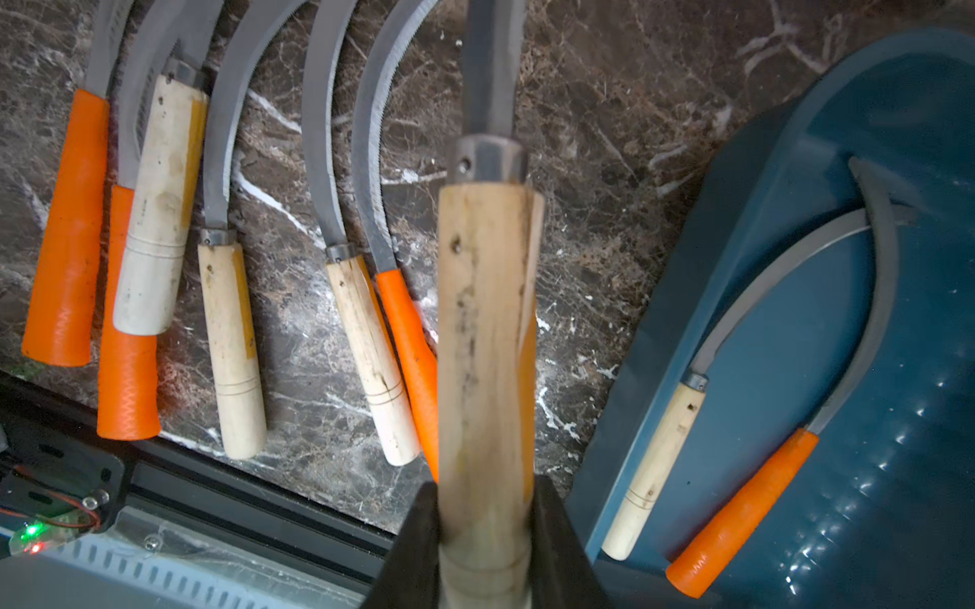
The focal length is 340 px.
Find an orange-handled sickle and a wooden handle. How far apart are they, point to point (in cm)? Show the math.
Orange-handled sickle: pixel (127, 369), depth: about 20.6 cm
Wooden handle: pixel (221, 259), depth: about 19.1 cm
Offset in the image plane: about 9.1 cm
Depth offset = 20.6 - 19.1 = 1.5 cm
Straight-line distance = sqrt(offset in the image plane^2 + depth offset^2) = sqrt(9.1^2 + 1.5^2) = 9.2 cm
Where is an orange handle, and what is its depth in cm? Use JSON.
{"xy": [702, 561], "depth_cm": 25.1}
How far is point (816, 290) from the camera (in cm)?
21.8
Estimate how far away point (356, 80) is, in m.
0.186
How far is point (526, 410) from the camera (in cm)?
7.6
